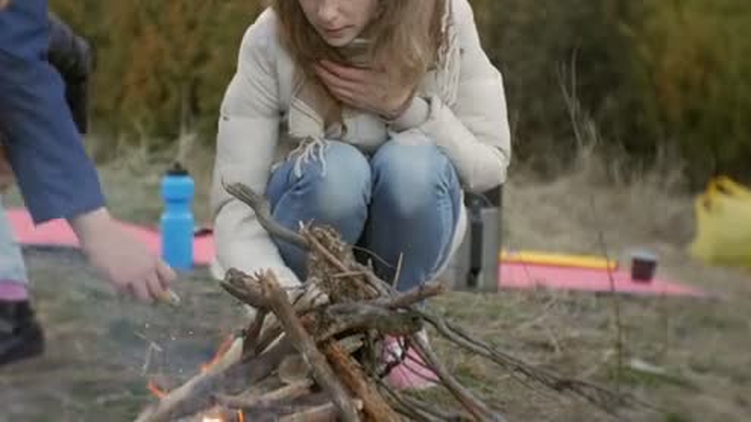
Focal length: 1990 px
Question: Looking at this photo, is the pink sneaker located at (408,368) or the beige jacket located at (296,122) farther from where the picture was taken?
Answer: beige jacket

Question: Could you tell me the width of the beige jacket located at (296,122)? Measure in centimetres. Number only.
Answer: 58

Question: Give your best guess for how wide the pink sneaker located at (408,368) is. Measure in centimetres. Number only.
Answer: 10

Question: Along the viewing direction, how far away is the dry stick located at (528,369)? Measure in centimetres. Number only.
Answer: 294

